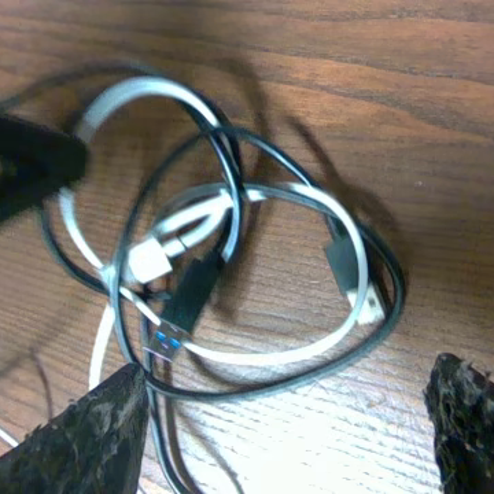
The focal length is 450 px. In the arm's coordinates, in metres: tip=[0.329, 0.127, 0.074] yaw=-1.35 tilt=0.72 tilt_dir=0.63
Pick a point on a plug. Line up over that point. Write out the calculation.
Plug: pixel (183, 308)
Going straight down, the gripper lands at: (348, 380)
Offset right in the picture ≈ -0.061 m
Offset up in the picture ≈ 0.028 m
Picture right, in the arm's axes = (cos(yaw), sin(yaw)) = (cos(-1.35), sin(-1.35)) = (0.219, -0.976)
Picture up, in the arm's axes = (-sin(yaw), cos(yaw)) = (0.976, 0.219)
Move = offset right × picture right + offset up × picture up = -0.061 × (0.219, -0.976) + 0.028 × (0.976, 0.219) = (0.014, 0.066) m
New position = tip + move = (0.329, 0.127) + (0.014, 0.066) = (0.343, 0.193) m
Length of the move = √(0.014² + 0.066²) = 0.067 m
Lined up to begin with (within 0.02 m)? 0.067 ≥ 0.02, so no
